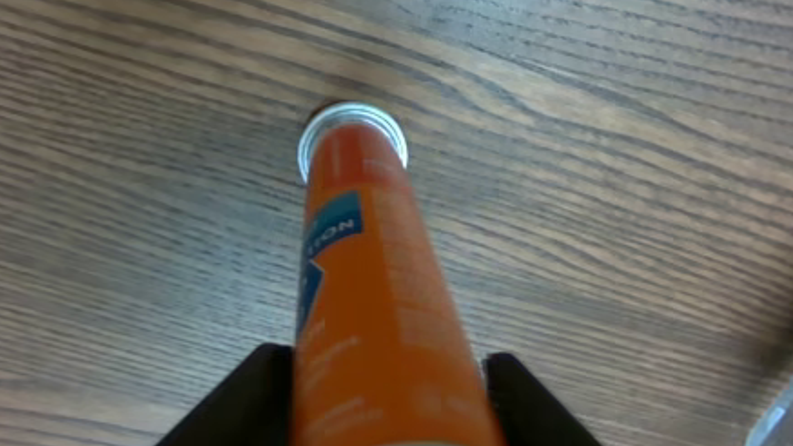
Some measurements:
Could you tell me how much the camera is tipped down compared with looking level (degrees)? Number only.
64

